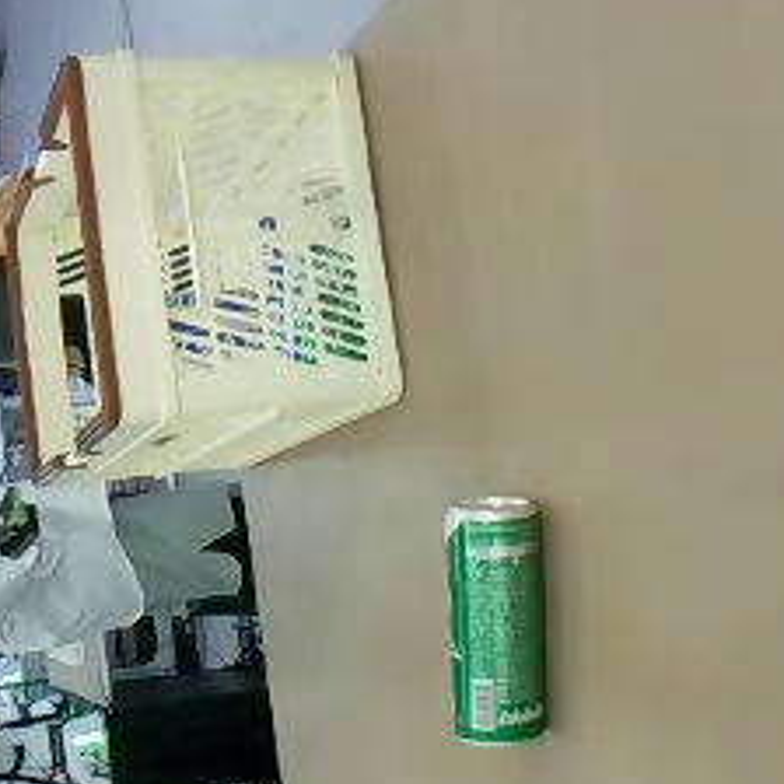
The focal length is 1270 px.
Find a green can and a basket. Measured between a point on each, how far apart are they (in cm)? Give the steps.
Green can: at (495, 537), depth ≈ 66.4 cm
Basket: at (190, 222), depth ≈ 79.0 cm
Difference across the image ≈ 26.7 cm
Depth difference = 79.0 - 66.4 = 12.6 cm
Straight-line distance = √(difference across the image² + depth difference²) = √(26.7² + 12.6²) = 29.5 cm
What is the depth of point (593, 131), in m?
0.58
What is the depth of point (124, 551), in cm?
204.8
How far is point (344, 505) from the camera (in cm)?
96.9
